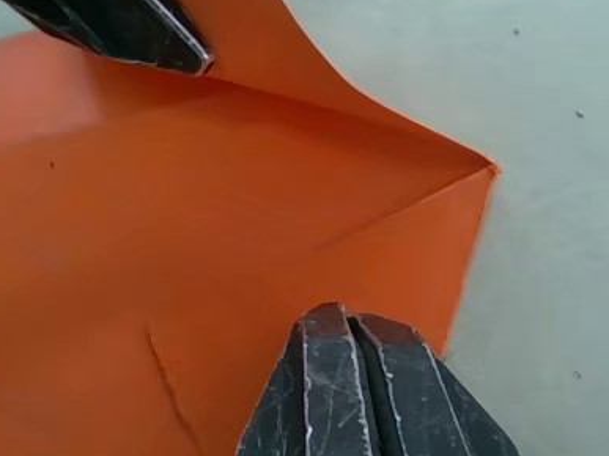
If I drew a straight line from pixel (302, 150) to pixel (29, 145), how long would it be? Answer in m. 0.058
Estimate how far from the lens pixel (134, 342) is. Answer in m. 0.103
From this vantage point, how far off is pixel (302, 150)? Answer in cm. 12.5
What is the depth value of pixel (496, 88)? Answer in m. 0.132
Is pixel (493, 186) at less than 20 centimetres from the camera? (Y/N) Y
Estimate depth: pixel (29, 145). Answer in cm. 13.0
